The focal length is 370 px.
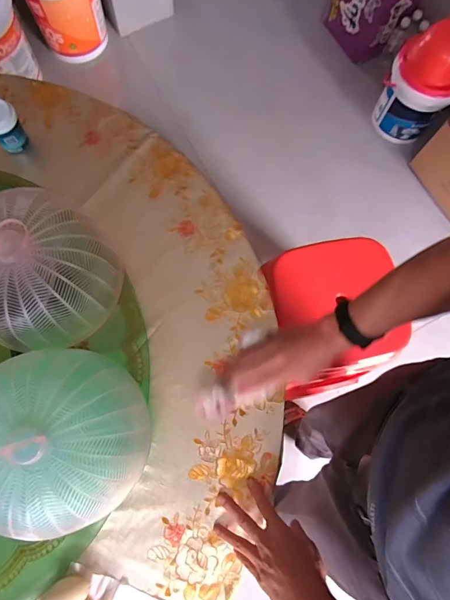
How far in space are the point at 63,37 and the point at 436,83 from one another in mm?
1371

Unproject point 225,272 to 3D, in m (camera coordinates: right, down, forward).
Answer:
(-0.002, -0.044, 0.650)

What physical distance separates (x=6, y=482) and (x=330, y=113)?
5.853 ft

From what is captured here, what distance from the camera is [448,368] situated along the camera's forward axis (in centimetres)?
41.8

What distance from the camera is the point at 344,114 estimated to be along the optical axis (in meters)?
1.699

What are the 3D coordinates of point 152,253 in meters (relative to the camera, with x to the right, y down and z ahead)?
(-0.126, -0.076, 0.643)

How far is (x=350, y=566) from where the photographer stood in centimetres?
47.4

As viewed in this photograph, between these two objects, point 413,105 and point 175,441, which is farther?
point 413,105

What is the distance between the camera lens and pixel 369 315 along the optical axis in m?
0.474

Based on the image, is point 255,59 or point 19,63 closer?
point 19,63

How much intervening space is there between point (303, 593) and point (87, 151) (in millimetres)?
757

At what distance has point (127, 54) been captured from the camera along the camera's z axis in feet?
5.356

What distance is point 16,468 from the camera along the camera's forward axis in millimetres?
401

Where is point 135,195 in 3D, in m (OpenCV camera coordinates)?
(-0.161, -0.181, 0.671)

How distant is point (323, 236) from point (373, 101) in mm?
593

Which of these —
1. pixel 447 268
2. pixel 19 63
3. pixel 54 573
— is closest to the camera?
pixel 447 268

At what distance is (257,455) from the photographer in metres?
0.565

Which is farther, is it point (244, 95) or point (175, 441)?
point (244, 95)

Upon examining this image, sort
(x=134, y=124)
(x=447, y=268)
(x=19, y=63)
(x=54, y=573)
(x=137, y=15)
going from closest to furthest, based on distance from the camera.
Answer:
(x=447, y=268), (x=54, y=573), (x=134, y=124), (x=19, y=63), (x=137, y=15)

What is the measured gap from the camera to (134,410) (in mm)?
483

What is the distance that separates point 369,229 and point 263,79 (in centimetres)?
80.3

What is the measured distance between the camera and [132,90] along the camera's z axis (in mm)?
1675

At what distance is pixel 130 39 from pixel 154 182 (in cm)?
129.3
